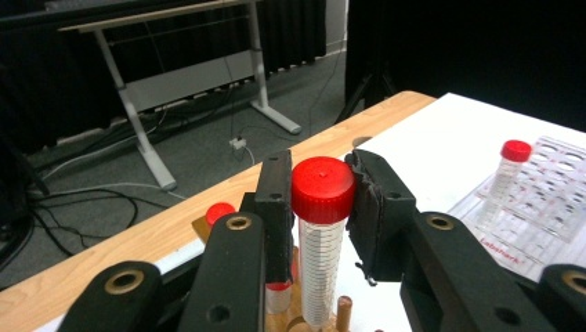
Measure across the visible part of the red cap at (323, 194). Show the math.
True size ≈ 2.1 cm
Opposite edges: (323, 157), (323, 223)
Apparent size = 223 - 157 = 66 px
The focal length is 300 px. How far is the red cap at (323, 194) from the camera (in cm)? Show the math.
Distance = focal length · true size / apparent size = 300 · 2.1 / 66 = 9.5 cm
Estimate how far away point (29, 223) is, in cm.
125.2
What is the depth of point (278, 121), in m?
1.76
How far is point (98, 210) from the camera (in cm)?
131.8
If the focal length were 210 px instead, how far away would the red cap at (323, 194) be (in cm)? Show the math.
Distance = focal length · true size / apparent size = 210 · 2.1 / 66 = 6.7 cm
